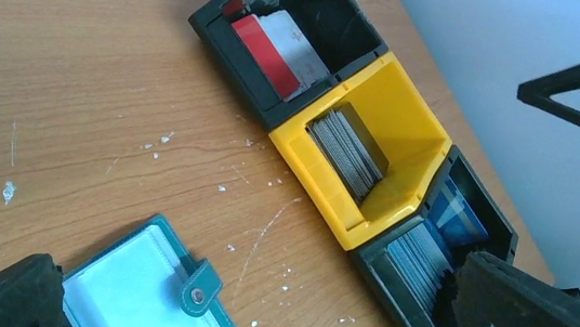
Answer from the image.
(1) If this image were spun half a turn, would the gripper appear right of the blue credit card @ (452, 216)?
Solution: yes
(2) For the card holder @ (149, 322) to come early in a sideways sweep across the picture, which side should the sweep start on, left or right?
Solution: left
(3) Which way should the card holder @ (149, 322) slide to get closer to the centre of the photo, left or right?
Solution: right
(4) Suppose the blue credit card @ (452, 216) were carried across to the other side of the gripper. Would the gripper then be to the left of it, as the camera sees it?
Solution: no
